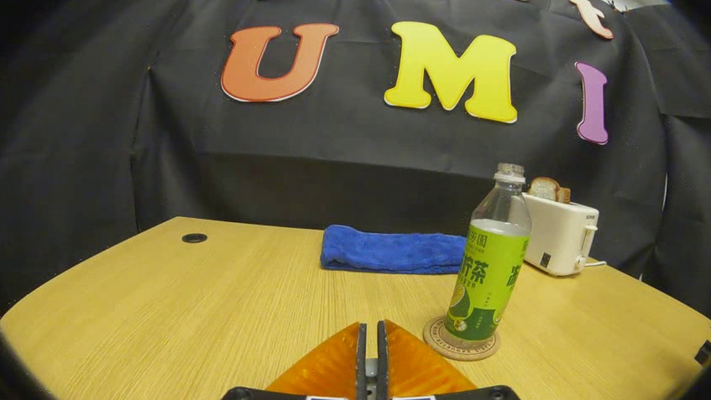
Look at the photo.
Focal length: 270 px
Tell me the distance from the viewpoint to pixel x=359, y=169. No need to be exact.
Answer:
Pixel x=359, y=169 sits about 23 inches away.
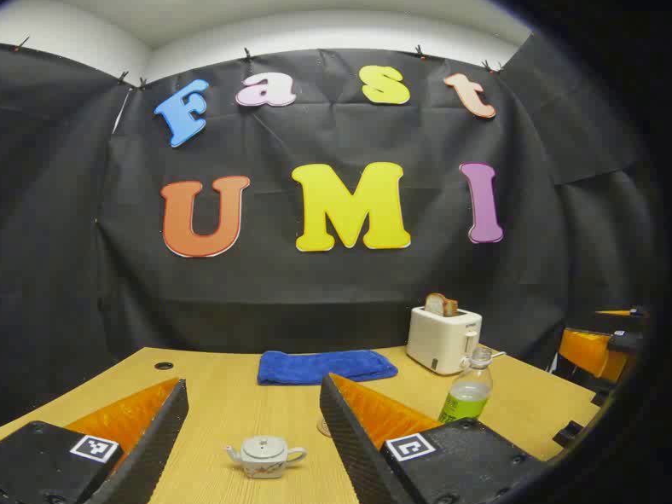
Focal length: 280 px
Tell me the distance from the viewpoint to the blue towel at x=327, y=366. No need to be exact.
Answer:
The blue towel at x=327, y=366 sits about 24 inches away.
